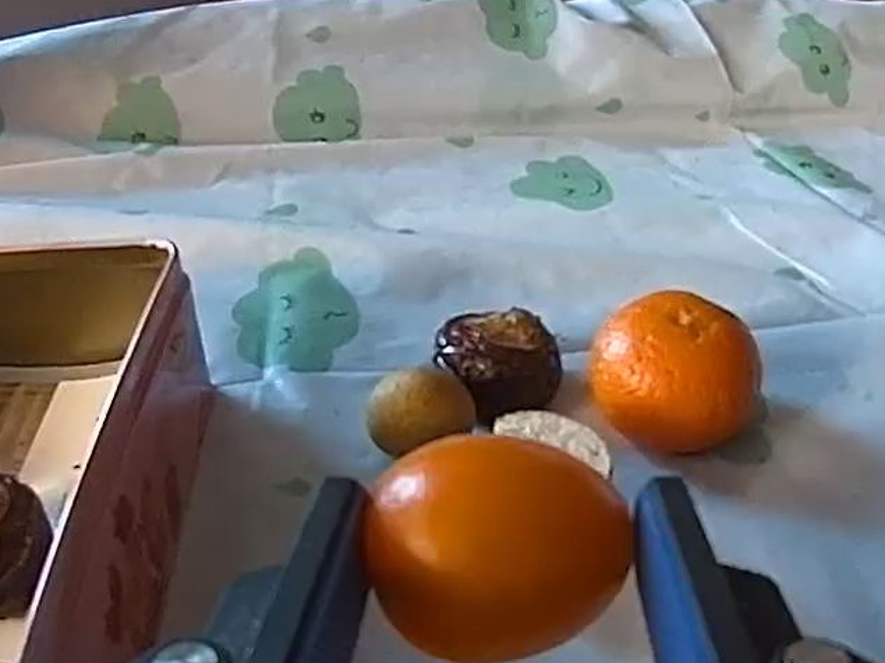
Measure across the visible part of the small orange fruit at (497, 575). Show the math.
Actual span ≈ 3.1 cm
Opposite edges: (497, 436), (497, 662)
Span in the image = 662 - 436 = 226 px
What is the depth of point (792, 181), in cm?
38.0
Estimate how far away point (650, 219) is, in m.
0.34
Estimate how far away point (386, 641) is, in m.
0.17
